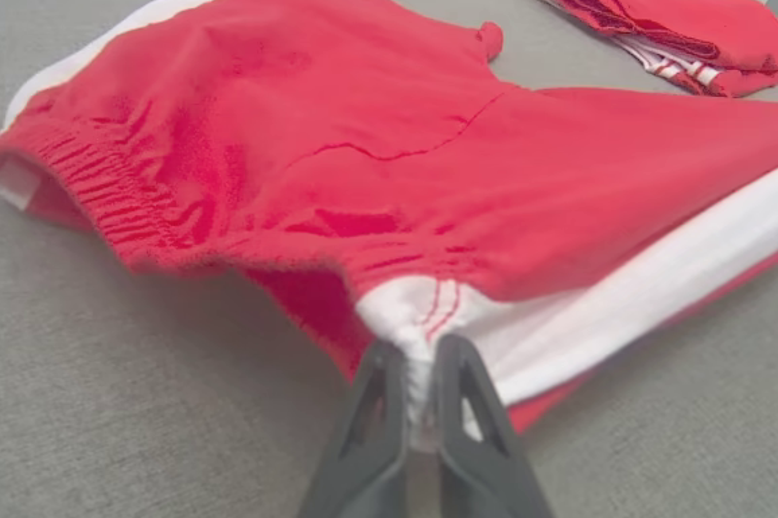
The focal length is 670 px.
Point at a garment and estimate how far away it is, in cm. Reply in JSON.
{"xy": [273, 105], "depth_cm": 24.3}
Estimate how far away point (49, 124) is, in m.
0.21
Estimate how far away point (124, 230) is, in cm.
19.2
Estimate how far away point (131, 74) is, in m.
0.23
